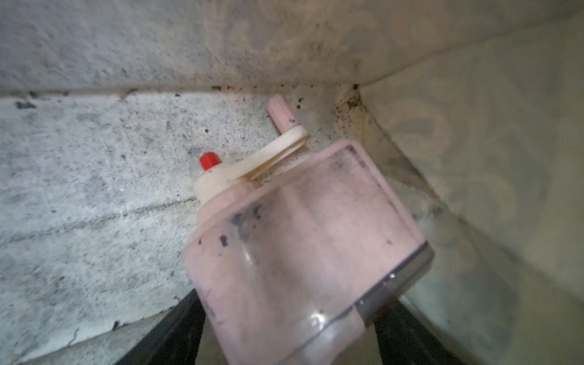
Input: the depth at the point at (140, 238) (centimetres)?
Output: 11.4 cm
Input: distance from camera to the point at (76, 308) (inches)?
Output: 4.2 in
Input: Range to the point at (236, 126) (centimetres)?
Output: 12.3 cm
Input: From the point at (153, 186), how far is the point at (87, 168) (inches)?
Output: 1.1 in
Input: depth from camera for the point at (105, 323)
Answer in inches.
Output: 4.4 in
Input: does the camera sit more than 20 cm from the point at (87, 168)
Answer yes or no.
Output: No
